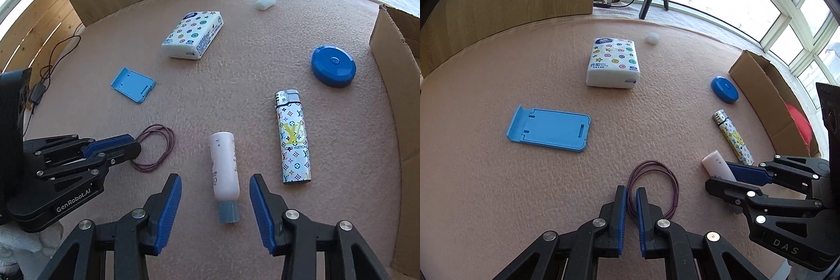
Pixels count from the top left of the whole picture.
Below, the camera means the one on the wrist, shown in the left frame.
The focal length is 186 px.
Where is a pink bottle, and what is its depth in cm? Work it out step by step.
Pixel: (224, 165)
Edge pixels: (220, 131), (230, 223)
Size in pixels = sqrt((230 - 220)^2 + (223 - 131)^2) = 93 px
Physical size ≈ 7.2 cm
Depth = focal length * physical size / size in pixels = 186 * 7.2 / 93 = 14.4 cm
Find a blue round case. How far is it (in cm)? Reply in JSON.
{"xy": [332, 66], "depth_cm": 14.9}
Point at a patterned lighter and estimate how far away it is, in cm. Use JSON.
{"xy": [293, 142], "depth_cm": 13.8}
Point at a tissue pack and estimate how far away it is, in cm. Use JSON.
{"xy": [193, 34], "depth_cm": 19.9}
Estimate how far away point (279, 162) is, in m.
0.146
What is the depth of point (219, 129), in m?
0.173
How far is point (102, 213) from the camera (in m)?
0.175
